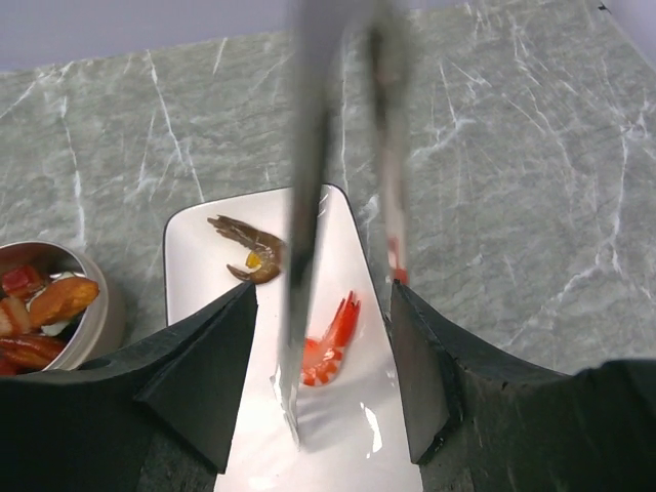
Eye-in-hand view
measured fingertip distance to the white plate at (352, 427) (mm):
168
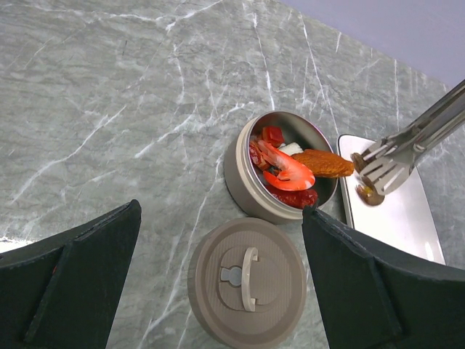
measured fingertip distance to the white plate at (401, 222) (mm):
342
